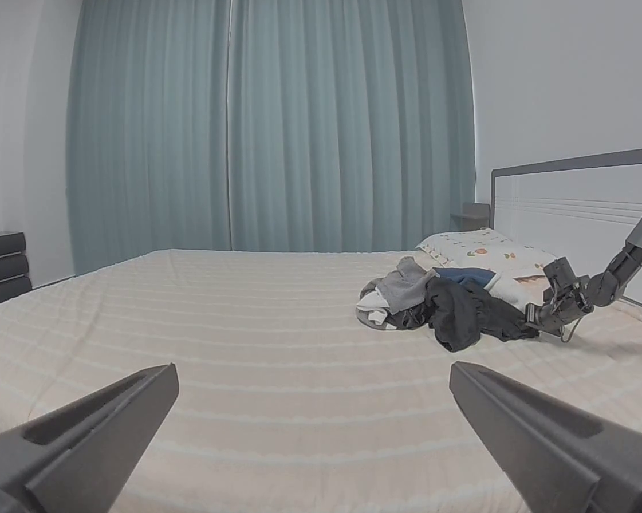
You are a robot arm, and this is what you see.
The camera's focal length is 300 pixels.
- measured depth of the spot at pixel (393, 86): 1.75m.
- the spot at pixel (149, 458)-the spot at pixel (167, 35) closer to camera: The spot at pixel (149, 458).
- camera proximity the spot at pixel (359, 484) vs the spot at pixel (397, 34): The spot at pixel (359, 484).
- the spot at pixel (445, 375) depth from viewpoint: 0.52m.
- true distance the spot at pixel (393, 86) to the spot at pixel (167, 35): 1.80m.
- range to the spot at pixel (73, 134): 2.00m.
